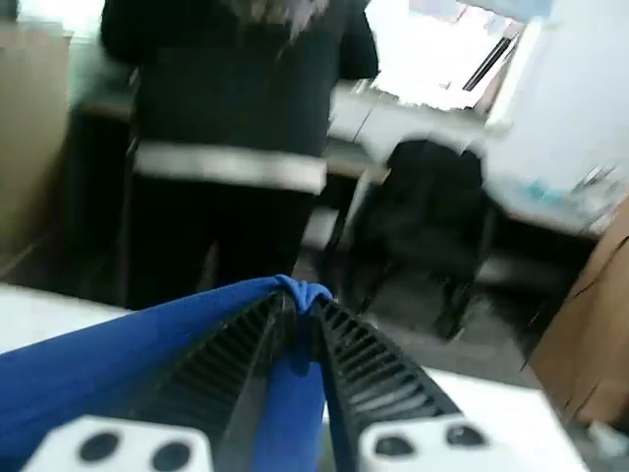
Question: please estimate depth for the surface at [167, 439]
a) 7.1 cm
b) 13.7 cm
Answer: a

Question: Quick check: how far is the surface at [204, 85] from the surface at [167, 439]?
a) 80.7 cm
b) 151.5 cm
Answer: a

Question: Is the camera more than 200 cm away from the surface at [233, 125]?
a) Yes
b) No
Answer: b

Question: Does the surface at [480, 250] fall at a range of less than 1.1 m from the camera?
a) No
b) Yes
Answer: a

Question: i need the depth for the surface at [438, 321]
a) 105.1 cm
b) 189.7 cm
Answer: b

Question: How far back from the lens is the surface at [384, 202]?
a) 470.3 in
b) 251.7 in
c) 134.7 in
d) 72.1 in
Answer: d

